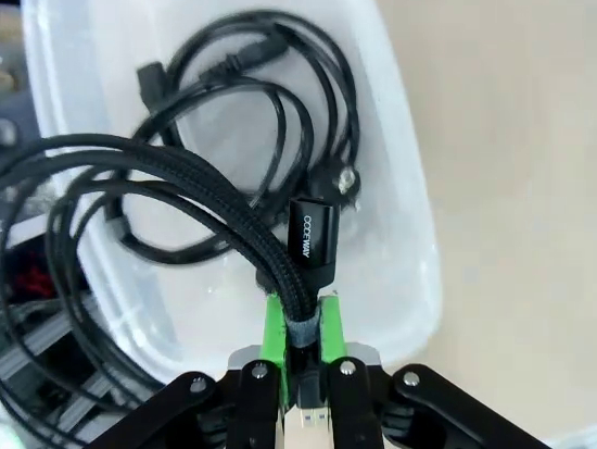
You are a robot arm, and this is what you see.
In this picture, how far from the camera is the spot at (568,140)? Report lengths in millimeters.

262

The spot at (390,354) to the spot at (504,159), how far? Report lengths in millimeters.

179

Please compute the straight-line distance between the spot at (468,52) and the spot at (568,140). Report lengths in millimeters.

109

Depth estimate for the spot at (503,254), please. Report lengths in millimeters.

297

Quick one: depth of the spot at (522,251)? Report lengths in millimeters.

293

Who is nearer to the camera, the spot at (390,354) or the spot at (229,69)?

spot at (390,354)

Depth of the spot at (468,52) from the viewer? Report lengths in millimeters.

262

